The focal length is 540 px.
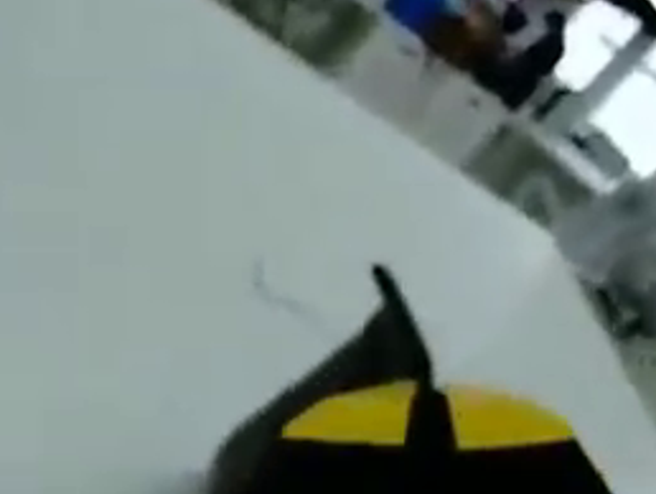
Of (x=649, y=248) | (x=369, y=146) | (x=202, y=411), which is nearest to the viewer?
(x=202, y=411)

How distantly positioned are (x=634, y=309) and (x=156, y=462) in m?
3.560

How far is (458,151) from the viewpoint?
8.252 ft

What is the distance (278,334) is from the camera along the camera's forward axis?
43.9cm

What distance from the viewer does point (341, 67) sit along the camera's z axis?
2.289 metres

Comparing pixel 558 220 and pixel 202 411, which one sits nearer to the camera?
pixel 202 411

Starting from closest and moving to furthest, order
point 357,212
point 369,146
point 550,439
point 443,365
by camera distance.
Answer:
point 550,439, point 443,365, point 357,212, point 369,146

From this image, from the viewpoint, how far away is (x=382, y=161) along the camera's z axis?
2.856 ft

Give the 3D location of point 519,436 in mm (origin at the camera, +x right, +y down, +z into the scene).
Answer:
(33, 35, 88)

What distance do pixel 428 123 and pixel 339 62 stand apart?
500 millimetres

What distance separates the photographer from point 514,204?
2372 mm

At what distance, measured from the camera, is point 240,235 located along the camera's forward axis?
0.497 m

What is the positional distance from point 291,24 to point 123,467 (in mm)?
3884

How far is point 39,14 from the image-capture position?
0.498 m

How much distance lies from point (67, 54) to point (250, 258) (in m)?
0.287

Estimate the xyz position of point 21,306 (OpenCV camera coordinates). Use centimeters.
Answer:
(-19.1, 4.4, 29.6)

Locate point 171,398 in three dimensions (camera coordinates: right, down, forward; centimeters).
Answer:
(-10.3, 9.9, 33.1)

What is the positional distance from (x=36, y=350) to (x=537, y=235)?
108.7cm

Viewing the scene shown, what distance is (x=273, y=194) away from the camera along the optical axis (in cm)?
58.5

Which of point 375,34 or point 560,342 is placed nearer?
point 560,342

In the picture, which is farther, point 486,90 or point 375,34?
point 486,90

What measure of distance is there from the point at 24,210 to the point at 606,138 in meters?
4.758

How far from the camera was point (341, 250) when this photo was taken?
59.8cm
